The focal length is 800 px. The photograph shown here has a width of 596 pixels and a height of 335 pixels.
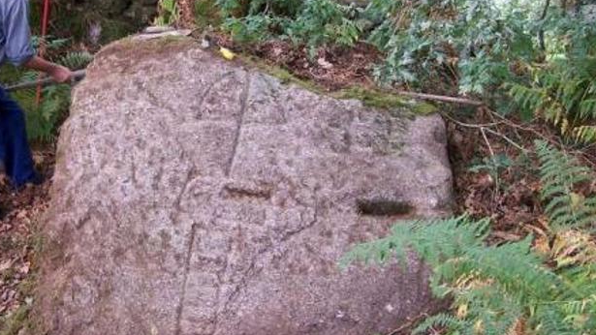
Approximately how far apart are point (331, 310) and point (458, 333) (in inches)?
52.6

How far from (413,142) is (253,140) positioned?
3.39 ft

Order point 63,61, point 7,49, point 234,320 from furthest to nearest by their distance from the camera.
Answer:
point 63,61 > point 7,49 > point 234,320

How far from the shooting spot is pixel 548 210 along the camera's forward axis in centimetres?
457

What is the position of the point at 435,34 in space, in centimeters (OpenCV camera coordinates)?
(93, -91, 548)

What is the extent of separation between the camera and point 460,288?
371cm

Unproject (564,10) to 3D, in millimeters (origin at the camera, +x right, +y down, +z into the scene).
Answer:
(1920, -1137, 5881)

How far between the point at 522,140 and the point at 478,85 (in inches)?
34.1

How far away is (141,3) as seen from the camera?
7.63 m

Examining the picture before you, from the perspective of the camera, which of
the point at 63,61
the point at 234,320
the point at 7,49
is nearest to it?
the point at 234,320

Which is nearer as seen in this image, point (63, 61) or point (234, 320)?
point (234, 320)

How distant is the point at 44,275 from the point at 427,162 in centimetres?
251

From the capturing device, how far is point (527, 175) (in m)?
5.37

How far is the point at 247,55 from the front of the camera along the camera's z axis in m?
5.58

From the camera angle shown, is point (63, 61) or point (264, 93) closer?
point (264, 93)

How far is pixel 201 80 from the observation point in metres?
5.23

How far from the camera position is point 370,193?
16.2 ft

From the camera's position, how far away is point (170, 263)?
462cm

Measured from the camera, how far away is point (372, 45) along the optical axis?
6536 mm

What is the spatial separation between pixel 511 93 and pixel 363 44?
68.6 inches

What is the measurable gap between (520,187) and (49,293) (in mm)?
3048

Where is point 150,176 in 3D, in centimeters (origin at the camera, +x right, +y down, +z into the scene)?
(-91, 6, 489)

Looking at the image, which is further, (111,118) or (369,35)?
(369,35)
